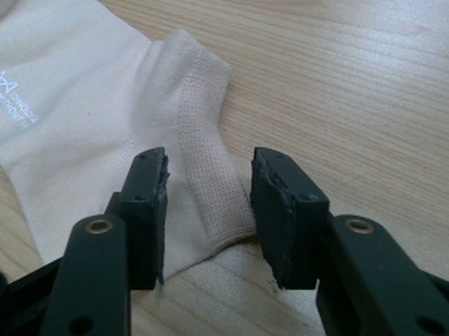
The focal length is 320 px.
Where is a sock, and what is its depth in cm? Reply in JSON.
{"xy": [73, 94], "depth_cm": 13.8}
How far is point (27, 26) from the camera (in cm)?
16.1
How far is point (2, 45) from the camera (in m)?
0.156
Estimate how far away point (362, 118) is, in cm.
12.3
